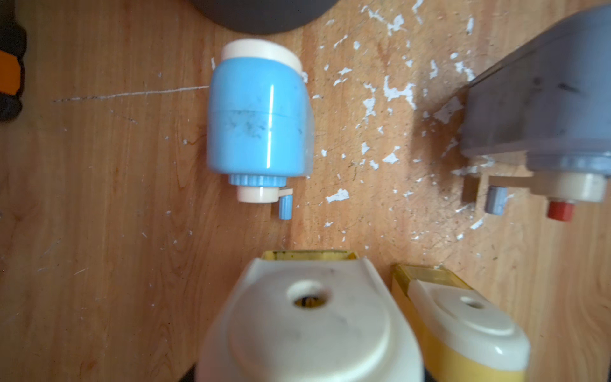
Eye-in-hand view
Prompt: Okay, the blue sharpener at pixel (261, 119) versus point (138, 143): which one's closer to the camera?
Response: blue sharpener at pixel (261, 119)

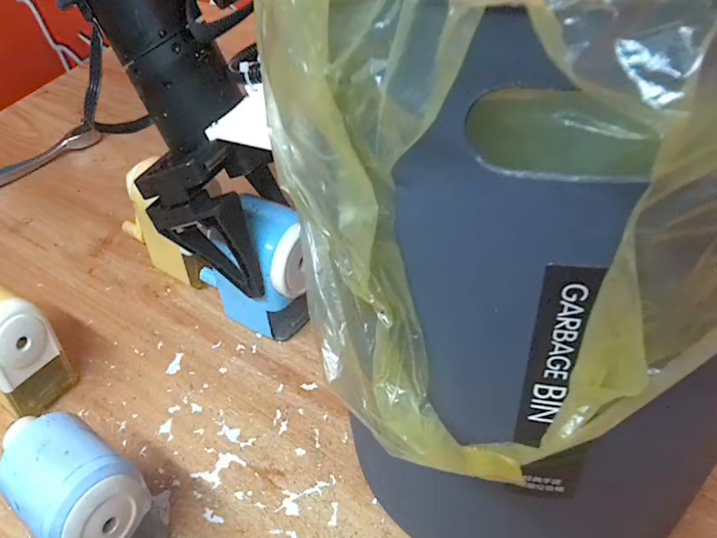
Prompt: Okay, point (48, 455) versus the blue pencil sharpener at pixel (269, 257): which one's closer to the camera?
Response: point (48, 455)

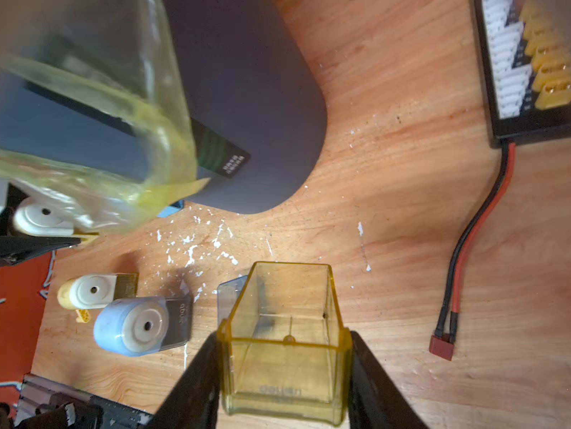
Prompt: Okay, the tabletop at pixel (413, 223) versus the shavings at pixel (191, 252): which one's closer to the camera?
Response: tabletop

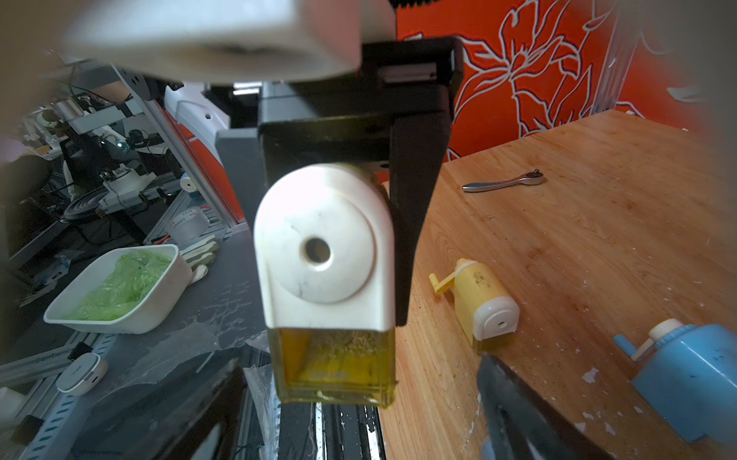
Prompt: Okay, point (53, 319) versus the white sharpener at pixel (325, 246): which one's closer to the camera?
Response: white sharpener at pixel (325, 246)

